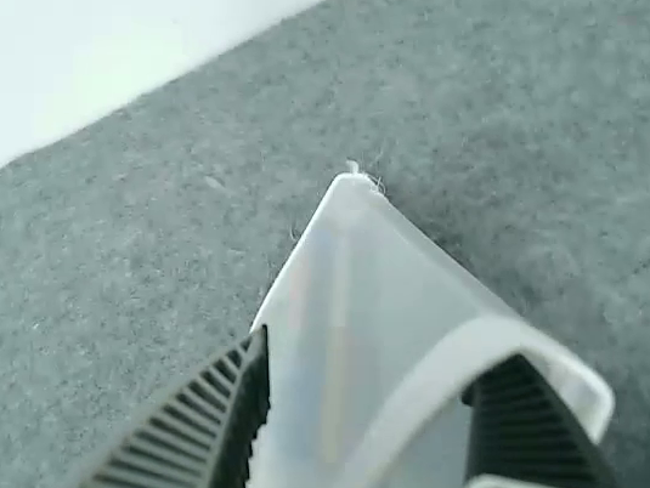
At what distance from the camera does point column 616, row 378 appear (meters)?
0.258 meters
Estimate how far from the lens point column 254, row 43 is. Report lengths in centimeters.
39.1 centimeters
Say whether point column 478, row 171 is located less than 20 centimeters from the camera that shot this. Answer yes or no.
No
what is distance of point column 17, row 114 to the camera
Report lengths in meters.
0.394 meters
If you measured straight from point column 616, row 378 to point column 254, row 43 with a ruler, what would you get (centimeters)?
30.8 centimeters
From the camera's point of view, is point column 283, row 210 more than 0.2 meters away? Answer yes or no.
Yes
